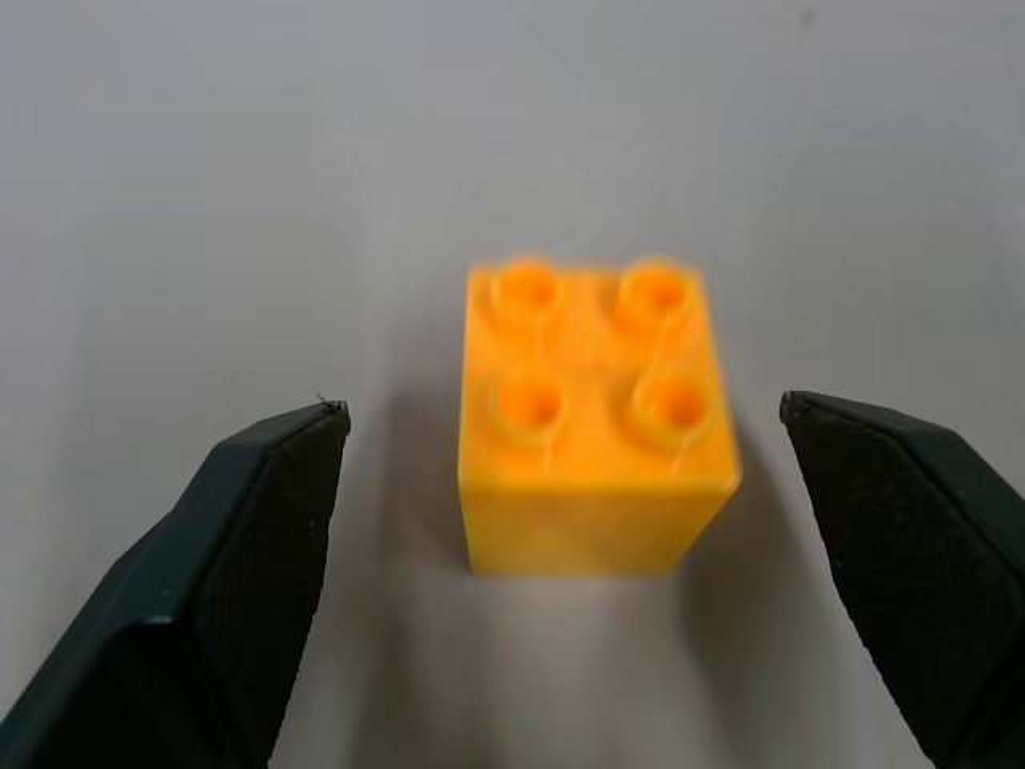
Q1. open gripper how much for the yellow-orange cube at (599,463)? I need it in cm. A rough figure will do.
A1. approx. 3 centimeters

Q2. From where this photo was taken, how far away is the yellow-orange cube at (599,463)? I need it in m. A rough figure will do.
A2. approx. 0.07 meters

